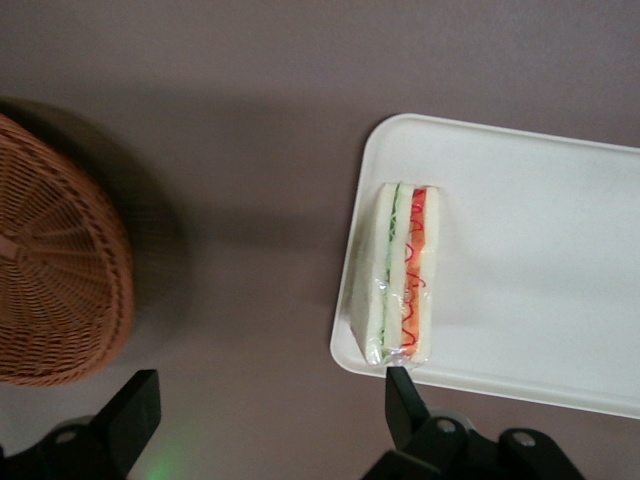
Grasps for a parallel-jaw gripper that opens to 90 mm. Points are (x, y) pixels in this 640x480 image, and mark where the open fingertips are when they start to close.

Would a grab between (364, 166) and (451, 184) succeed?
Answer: No

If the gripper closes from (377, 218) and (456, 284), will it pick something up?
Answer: No

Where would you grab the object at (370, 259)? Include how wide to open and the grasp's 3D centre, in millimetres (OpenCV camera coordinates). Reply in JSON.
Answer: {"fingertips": [[350, 287], [433, 350]], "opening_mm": 88, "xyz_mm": [55, 58, 304]}

